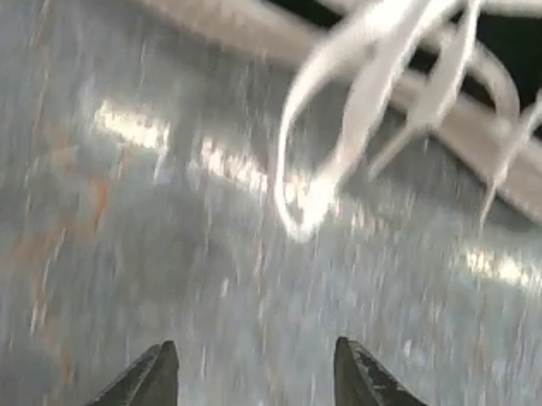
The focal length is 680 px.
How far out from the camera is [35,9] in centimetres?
18.3

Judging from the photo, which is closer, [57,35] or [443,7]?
[443,7]

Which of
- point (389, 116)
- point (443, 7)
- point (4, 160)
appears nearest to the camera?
point (443, 7)

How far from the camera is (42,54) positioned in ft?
0.601

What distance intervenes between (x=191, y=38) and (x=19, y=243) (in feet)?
0.251

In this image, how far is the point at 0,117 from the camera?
0.178 meters

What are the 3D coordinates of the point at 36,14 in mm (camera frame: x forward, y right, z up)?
(183, -62, 49)

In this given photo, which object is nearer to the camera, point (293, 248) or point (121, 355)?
point (121, 355)

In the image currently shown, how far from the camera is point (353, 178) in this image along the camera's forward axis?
22.3cm

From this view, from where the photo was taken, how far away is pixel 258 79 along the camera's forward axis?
0.210 metres

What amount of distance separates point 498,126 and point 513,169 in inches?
1.13

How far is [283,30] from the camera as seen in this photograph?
179 millimetres

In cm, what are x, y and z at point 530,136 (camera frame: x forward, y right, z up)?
(19.6, 7.4, 1.9)

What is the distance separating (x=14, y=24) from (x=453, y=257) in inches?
6.21

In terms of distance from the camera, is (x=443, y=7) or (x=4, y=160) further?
(x=4, y=160)

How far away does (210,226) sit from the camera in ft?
0.658

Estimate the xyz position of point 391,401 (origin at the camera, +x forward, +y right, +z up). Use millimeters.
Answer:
(107, 20, -32)

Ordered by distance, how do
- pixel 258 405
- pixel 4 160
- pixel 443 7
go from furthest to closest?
pixel 258 405
pixel 4 160
pixel 443 7

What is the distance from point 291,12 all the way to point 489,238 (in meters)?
0.120

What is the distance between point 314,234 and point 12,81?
0.322 feet

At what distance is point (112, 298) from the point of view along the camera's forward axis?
0.187 meters

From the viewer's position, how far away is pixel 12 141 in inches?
7.02

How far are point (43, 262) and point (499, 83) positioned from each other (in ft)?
0.422
